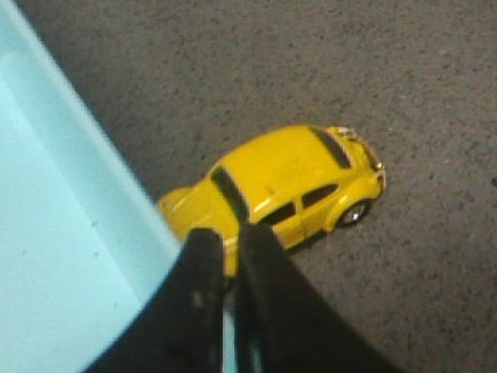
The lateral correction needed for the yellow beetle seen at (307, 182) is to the right.
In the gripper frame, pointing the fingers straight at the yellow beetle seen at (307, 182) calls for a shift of 1.4 inches right and 2.2 inches down.
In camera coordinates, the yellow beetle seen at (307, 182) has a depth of 11.4 inches.
